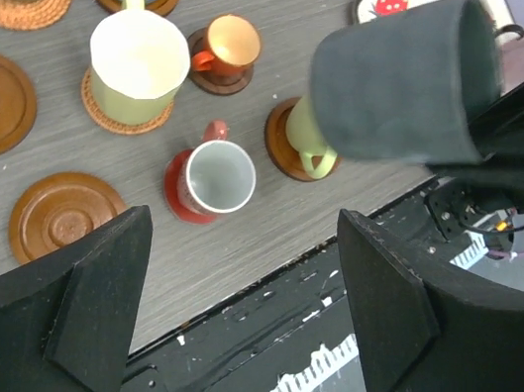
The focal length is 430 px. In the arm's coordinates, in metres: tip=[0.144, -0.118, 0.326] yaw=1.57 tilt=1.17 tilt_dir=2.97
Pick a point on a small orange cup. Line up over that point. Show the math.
Small orange cup: at (228, 55)
Going straight down, the gripper lands at: (129, 252)
Error right in the picture: about 0.081 m
Error up in the picture: about 0.208 m
Picture right, in the arm's axes = (cos(yaw), sin(yaw)) = (cos(1.57), sin(1.57)) = (0.001, 1.000)
Picture up, in the arm's axes = (-sin(yaw), cos(yaw)) = (-1.000, 0.001)
Move = error right * picture right + error up * picture up = 0.081 * (0.001, 1.000) + 0.208 * (-1.000, 0.001) = (-0.208, 0.081) m
New position = tip + move = (0.144, -0.118) + (-0.208, 0.081) = (-0.064, -0.037) m
Length of the move = sqrt((-0.208)^2 + 0.081^2) = 0.223 m
Lined up before moving (within 0.02 m)? 0.223 >= 0.02, so no
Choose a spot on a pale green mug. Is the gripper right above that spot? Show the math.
Pale green mug: at (307, 142)
Going straight down, the gripper lands at: (129, 252)
Error right in the picture: about 0.180 m
Error up in the picture: about 0.124 m
Picture right, in the arm's axes = (cos(yaw), sin(yaw)) = (cos(1.57), sin(1.57)) = (0.001, 1.000)
Picture up, in the arm's axes = (-sin(yaw), cos(yaw)) = (-1.000, 0.001)
Move = error right * picture right + error up * picture up = 0.180 * (0.001, 1.000) + 0.124 * (-1.000, 0.001) = (-0.124, 0.180) m
New position = tip + move = (0.144, -0.118) + (-0.124, 0.180) = (0.020, 0.062) m
Length of the move = sqrt((-0.124)^2 + 0.180^2) = 0.219 m
Lined up (within 0.02 m)? 0.219 >= 0.02, so no
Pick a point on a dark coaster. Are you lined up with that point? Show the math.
Dark coaster: at (220, 85)
Going straight down, the gripper lands at: (129, 252)
Error right in the picture: about 0.090 m
Error up in the picture: about 0.197 m
Picture right, in the arm's axes = (cos(yaw), sin(yaw)) = (cos(1.57), sin(1.57)) = (0.001, 1.000)
Picture up, in the arm's axes = (-sin(yaw), cos(yaw)) = (-1.000, 0.001)
Move = error right * picture right + error up * picture up = 0.090 * (0.001, 1.000) + 0.197 * (-1.000, 0.001) = (-0.197, 0.090) m
New position = tip + move = (0.144, -0.118) + (-0.197, 0.090) = (-0.053, -0.028) m
Length of the move = sqrt((-0.197)^2 + 0.090^2) = 0.217 m
Lined up (within 0.02 m)? 0.217 >= 0.02, so no
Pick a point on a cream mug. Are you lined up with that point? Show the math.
Cream mug: at (138, 43)
Going straight down, the gripper lands at: (129, 252)
Error right in the picture: about -0.020 m (as if seen from straight overhead; perspective puts the point's pixel right of the landing spot)
Error up in the picture: about 0.170 m
Picture right, in the arm's axes = (cos(yaw), sin(yaw)) = (cos(1.57), sin(1.57)) = (0.001, 1.000)
Picture up, in the arm's axes = (-sin(yaw), cos(yaw)) = (-1.000, 0.001)
Move = error right * picture right + error up * picture up = -0.020 * (0.001, 1.000) + 0.170 * (-1.000, 0.001) = (-0.170, -0.020) m
New position = tip + move = (0.144, -0.118) + (-0.170, -0.020) = (-0.026, -0.138) m
Length of the move = sqrt((-0.170)^2 + (-0.020)^2) = 0.171 m
Lined up (within 0.02 m)? 0.171 >= 0.02, so no
